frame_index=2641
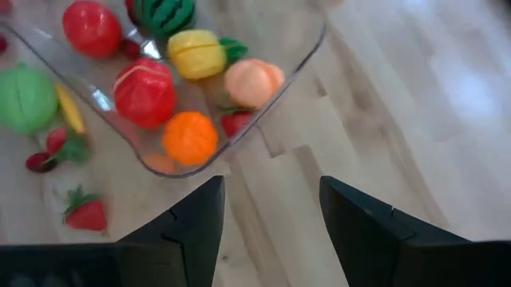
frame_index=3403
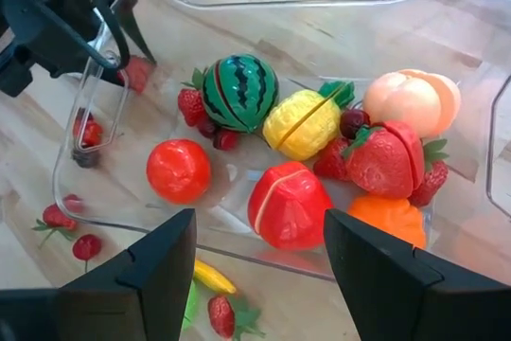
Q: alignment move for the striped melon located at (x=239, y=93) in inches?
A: Just 0.4 inches left and 1.1 inches up.
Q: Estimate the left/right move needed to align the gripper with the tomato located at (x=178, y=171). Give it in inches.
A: From here, 2.3 inches left.
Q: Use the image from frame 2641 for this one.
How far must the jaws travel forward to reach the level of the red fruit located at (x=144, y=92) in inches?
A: 5.3 inches.
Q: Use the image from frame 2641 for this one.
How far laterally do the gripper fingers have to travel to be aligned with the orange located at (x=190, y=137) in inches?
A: Something like 2.7 inches left.
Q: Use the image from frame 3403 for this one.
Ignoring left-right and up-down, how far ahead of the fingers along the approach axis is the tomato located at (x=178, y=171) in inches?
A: It's 5.2 inches.
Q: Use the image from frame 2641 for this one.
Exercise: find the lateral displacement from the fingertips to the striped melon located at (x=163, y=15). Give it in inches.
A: 4.0 inches left, roughly.
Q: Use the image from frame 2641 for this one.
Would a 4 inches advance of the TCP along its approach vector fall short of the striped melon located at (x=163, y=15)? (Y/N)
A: Y
